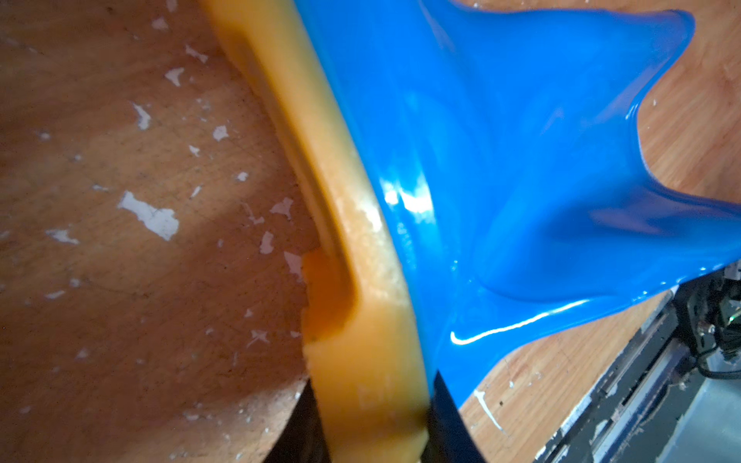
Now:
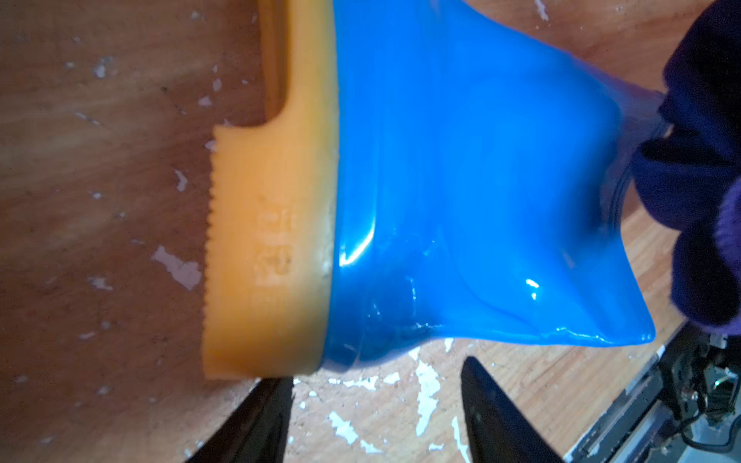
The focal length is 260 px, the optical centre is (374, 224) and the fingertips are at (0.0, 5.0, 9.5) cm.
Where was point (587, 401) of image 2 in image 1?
[604, 340]
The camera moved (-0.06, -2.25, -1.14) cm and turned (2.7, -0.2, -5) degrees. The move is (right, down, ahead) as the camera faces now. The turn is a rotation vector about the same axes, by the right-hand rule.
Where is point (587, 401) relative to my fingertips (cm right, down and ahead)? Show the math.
Same point in image 1: (604, 340)
Lens distortion: small, but non-square pixels can throw off triangulation
Estimated depth ≈ 20.1 cm
Right of the camera ≈ 16.5 cm
Down from the camera ≈ 12.9 cm
Offset = (right, down, depth) − fingertips = (16.5, 12.9, 20.1) − (0.0, 5.0, 9.5) = (16.5, 7.9, 10.6) cm
Between the fingers? no
